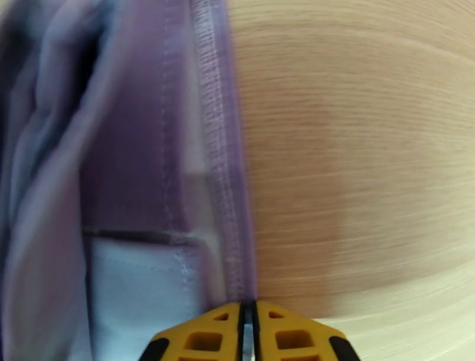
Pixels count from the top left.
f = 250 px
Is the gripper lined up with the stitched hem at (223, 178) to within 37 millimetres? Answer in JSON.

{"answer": false}

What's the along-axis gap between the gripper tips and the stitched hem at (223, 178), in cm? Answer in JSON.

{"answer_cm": 1.0}

